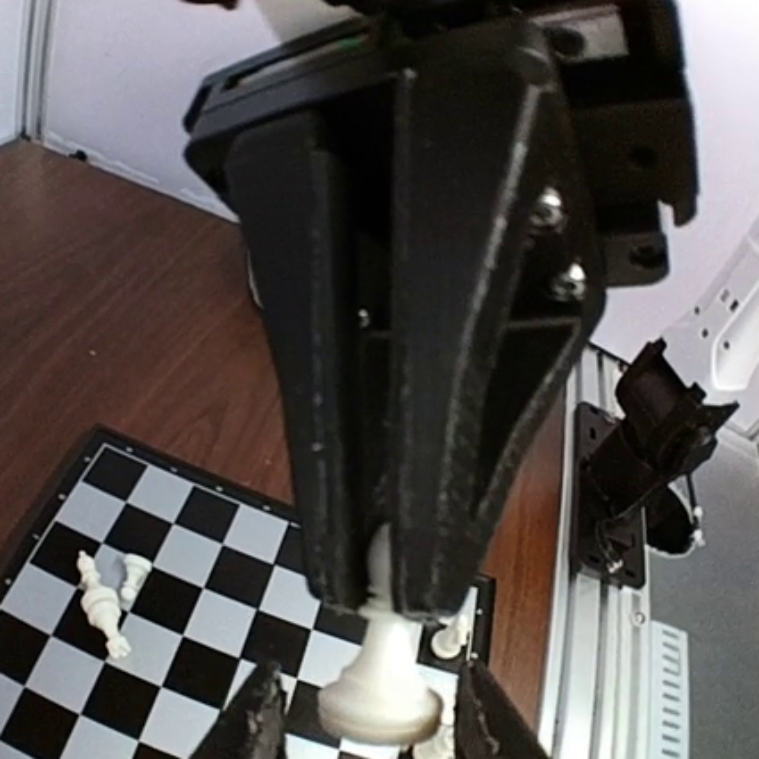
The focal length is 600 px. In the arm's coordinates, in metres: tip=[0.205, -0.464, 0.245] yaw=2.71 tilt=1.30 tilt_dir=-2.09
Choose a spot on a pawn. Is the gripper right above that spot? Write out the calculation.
Pawn: at (379, 704)
Going straight down, the gripper lands at: (373, 689)
Error right in the picture ≈ -0.002 m
Error up in the picture ≈ -0.007 m
Picture right, in the arm's axes = (cos(yaw), sin(yaw)) = (cos(2.71), sin(2.71)) = (-0.908, 0.418)
Picture up, in the arm's axes = (-sin(yaw), cos(yaw)) = (-0.418, -0.908)
Move = error right × picture right + error up × picture up = -0.002 × (-0.908, 0.418) + (-0.007) × (-0.418, -0.908) = (0.005, 0.006) m
New position = tip + move = (0.205, -0.464) + (0.005, 0.006) = (0.210, -0.458) m
Length of the move = √(0.005² + 0.006²) = 0.008 m
Lined up (within 0.02 m)? 0.008 < 0.02, so yes
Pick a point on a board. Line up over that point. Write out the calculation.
Board: at (31, 709)
Going straight down, the gripper lands at: (373, 689)
Error right in the picture ≈ -0.106 m
Error up in the picture ≈ 0.032 m, ignoring height (the point only appears below the landing spot because of the viewpoint)
Picture right, in the arm's axes = (cos(yaw), sin(yaw)) = (cos(2.71), sin(2.71)) = (-0.908, 0.418)
Picture up, in the arm's axes = (-sin(yaw), cos(yaw)) = (-0.418, -0.908)
Move = error right × picture right + error up × picture up = -0.106 × (-0.908, 0.418) + 0.032 × (-0.418, -0.908) = (0.083, -0.073) m
New position = tip + move = (0.205, -0.464) + (0.083, -0.073) = (0.288, -0.537) m
Length of the move = √(0.083² + (-0.073)²) = 0.111 m
Lined up before moving (within 0.02 m)? 0.111 ≥ 0.02, so no
